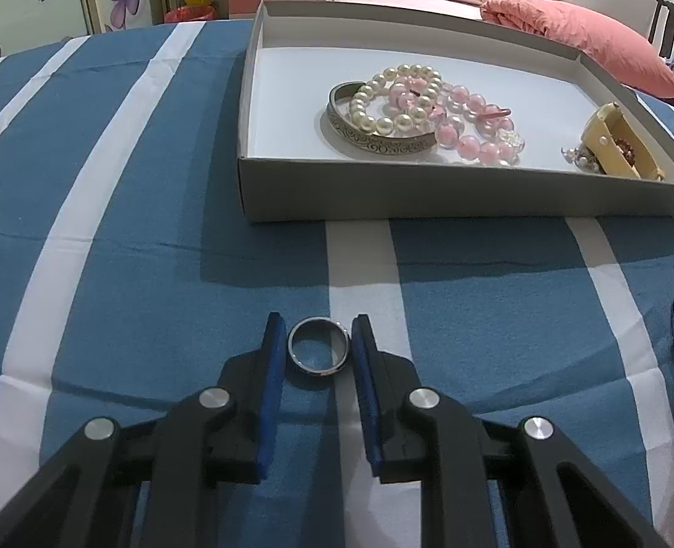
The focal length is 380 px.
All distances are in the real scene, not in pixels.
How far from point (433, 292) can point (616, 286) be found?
10.6 cm

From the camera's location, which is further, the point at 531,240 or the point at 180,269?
the point at 531,240

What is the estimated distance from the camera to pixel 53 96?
206 millimetres

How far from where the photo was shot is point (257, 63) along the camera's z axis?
8.98 inches

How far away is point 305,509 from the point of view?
99mm

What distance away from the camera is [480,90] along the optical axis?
0.807 feet

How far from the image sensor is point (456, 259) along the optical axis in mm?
156

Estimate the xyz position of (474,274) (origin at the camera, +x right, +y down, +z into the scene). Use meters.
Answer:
(0.058, 0.001, 0.153)

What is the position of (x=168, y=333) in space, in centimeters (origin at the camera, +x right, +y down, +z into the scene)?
(-5.9, 2.2, 12.5)

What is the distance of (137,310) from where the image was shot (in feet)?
0.418

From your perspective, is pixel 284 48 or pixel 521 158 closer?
pixel 521 158

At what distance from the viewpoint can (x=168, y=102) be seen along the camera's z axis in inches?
8.03

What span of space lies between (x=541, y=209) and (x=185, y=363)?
6.81 inches

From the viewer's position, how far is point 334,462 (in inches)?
4.25

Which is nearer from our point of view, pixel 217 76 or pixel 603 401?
pixel 603 401

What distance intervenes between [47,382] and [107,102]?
188 mm

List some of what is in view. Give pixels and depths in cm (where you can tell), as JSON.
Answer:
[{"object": "blue striped cloth", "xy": [135, 265], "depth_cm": 13.8}, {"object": "small metal ring", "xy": [318, 353]}, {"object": "pearl bracelet", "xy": [391, 98]}]

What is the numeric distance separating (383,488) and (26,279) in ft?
0.534
